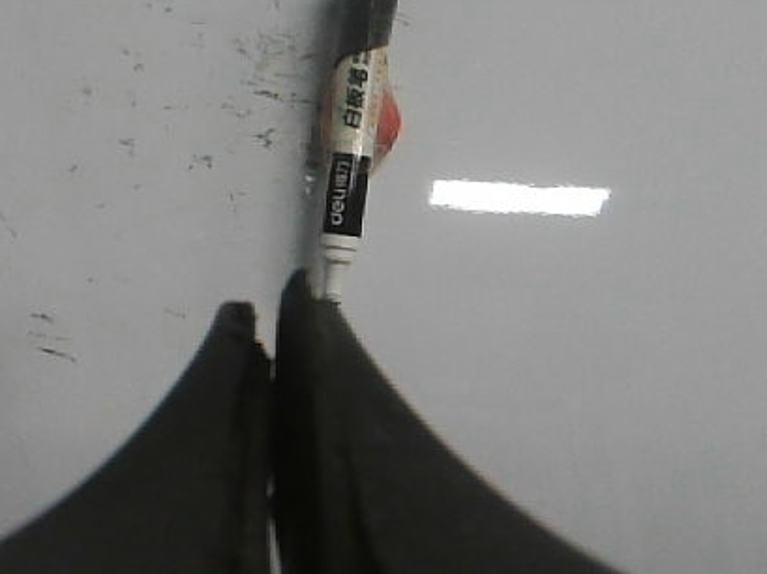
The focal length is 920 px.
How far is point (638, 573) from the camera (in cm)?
33.5
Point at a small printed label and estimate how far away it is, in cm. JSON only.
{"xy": [349, 169], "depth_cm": 31.2}
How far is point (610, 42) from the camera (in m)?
0.35
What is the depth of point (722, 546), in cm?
33.7
